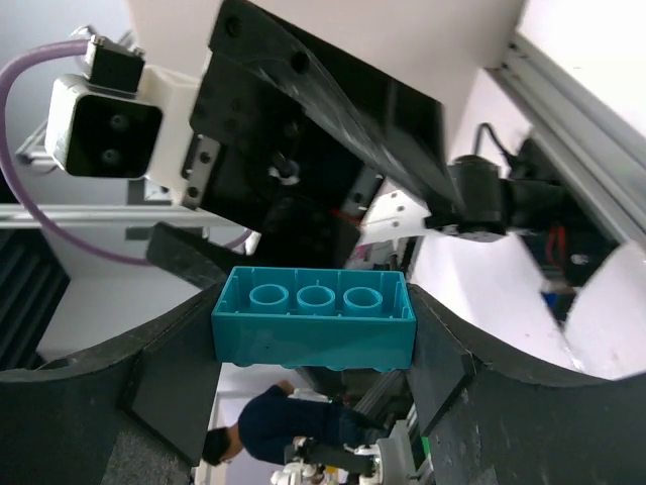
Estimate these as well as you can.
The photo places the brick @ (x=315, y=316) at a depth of 12.0 centimetres.
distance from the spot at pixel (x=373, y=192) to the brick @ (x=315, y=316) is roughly 10.3 centimetres
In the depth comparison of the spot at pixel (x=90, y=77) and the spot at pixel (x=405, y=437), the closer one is the spot at pixel (x=90, y=77).
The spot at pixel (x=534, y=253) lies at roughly 50.0 centimetres from the camera.
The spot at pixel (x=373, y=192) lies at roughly 20.7 centimetres from the camera.
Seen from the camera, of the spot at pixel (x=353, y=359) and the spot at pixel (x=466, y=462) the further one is the spot at pixel (x=353, y=359).
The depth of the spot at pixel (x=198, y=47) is 58.8 centimetres.
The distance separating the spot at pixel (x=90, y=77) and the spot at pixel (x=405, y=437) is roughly 99.4 centimetres.
